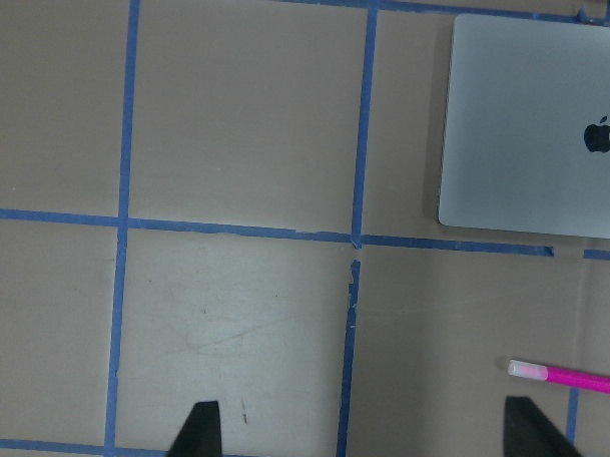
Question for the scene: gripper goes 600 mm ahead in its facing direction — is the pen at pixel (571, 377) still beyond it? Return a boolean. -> False
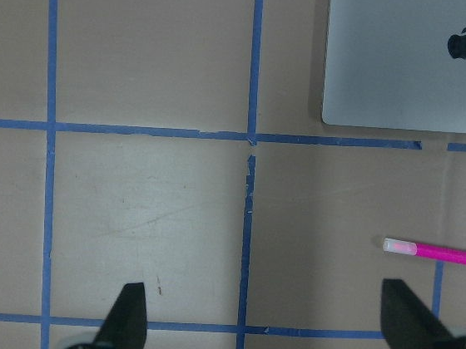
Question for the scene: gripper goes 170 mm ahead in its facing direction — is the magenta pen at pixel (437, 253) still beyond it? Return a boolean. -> True
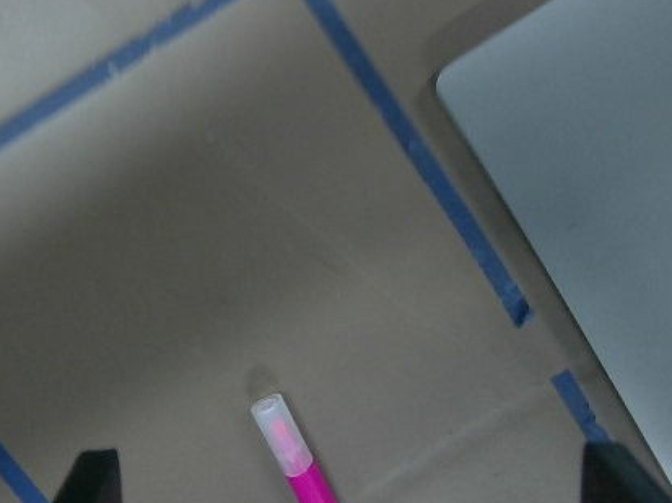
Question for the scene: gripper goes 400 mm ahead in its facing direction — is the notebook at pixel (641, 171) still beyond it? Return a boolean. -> False
